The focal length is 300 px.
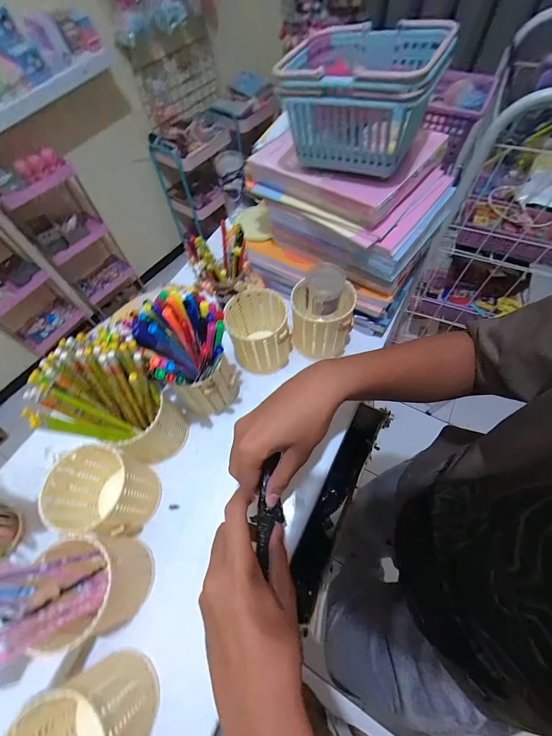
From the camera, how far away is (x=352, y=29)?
1.114 ft

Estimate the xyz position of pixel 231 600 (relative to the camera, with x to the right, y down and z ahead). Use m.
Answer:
(-0.033, 0.176, 0.229)

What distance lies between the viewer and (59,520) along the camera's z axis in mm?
425

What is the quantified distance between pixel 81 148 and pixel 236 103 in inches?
33.49

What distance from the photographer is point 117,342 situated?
293mm

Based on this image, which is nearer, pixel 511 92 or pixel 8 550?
pixel 8 550

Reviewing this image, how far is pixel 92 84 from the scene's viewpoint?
1.179 metres

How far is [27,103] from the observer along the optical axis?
1.056m

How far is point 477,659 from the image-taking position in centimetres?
35.7

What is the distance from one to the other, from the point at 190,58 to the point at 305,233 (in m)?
1.603

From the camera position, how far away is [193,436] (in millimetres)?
427

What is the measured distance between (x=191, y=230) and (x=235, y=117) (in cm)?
63.5

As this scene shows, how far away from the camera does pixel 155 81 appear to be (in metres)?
1.371

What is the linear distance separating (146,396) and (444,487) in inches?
16.29

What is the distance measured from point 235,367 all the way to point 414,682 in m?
0.604

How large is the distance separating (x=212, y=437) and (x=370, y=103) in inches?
16.29

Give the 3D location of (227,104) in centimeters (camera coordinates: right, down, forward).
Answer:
(-25.7, -139.6, 161.1)

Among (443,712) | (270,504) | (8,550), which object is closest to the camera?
(270,504)

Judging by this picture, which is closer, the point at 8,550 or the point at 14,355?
the point at 8,550

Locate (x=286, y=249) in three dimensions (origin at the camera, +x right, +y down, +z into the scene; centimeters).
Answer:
(1.7, -19.1, 49.1)

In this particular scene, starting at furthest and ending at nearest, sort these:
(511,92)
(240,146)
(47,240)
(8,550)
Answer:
1. (240,146)
2. (47,240)
3. (511,92)
4. (8,550)

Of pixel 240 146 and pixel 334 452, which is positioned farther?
pixel 240 146

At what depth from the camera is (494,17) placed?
1.465 m
